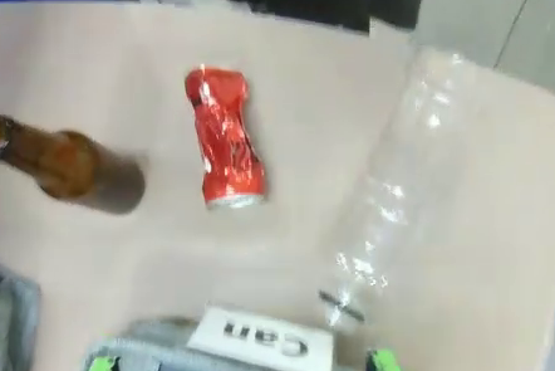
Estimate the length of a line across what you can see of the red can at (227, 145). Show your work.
Real size ~ 11.9 cm
Edges: (215, 69), (237, 206)
Apparent size = sqrt((237 - 215)**2 + (206 - 69)**2) = 139 px
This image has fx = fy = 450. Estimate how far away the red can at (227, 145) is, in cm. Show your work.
Distance = focal length * real size / apparent size = 450 * 11.9 / 139 = 38.5 cm
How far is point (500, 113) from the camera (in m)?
0.369
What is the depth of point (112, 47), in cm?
43.3
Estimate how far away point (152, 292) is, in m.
0.409
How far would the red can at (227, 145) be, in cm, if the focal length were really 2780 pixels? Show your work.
Distance = focal length * real size / apparent size = 2780 * 11.9 / 139 = 238.0 cm
